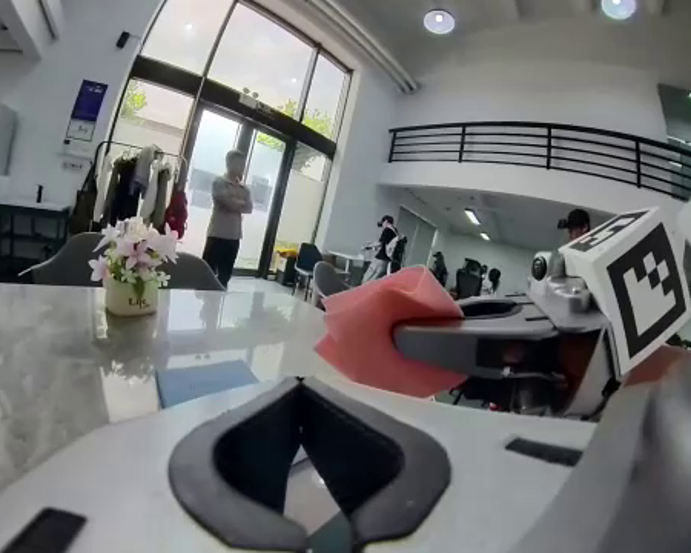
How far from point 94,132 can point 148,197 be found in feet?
3.33

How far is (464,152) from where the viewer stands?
12.586ft

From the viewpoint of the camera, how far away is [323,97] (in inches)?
144.98

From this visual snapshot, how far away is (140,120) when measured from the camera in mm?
1740

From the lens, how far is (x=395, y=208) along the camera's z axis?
5410 millimetres

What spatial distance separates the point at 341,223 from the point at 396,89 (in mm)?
3735

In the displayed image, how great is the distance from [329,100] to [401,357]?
5.02 metres

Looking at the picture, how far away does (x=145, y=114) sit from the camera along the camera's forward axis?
1.75 meters

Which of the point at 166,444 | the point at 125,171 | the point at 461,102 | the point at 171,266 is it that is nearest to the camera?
the point at 166,444

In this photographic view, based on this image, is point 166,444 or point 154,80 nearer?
point 166,444

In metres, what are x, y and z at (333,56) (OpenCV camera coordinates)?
(-0.004, -4.310, 3.480)

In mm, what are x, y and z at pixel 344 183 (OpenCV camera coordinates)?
(25, -1713, 4114)

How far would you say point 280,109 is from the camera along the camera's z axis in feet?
10.18

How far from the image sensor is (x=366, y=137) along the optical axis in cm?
425.6

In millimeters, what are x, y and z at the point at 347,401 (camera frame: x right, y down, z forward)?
(2, 48, 85)

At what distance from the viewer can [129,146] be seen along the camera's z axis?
1.64 m

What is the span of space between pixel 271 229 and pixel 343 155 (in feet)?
6.27

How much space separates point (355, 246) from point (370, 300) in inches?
178.20

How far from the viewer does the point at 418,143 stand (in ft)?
14.55

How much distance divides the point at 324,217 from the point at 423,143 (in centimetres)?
259.9

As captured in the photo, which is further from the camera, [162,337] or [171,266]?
[171,266]

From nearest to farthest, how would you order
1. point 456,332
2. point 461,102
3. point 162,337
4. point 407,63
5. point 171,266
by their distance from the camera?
1. point 456,332
2. point 162,337
3. point 171,266
4. point 461,102
5. point 407,63

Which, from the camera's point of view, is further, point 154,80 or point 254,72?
point 254,72
